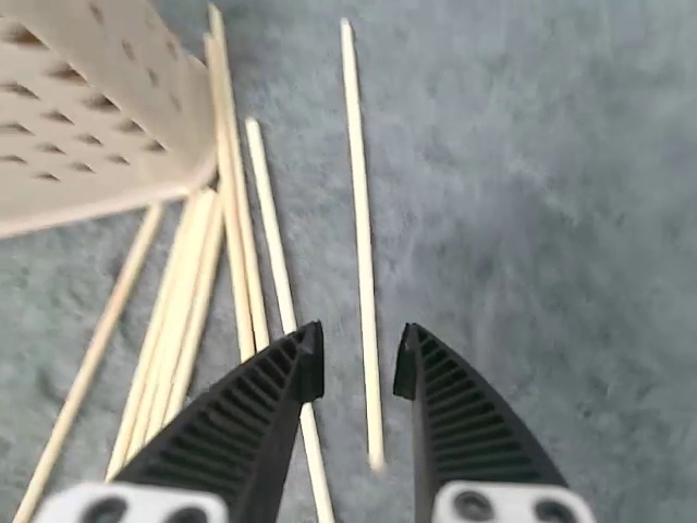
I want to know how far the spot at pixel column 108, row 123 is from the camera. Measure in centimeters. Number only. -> 17.5
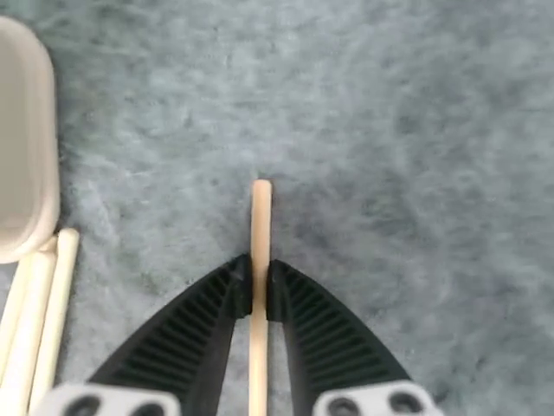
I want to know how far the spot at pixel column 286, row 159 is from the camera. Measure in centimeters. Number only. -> 12.0
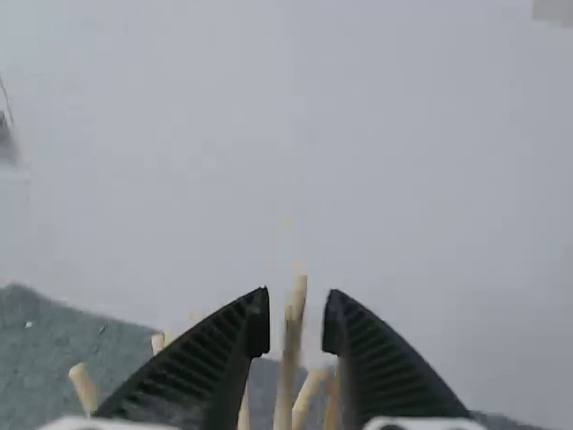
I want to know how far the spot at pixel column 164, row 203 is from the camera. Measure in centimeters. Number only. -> 44.7
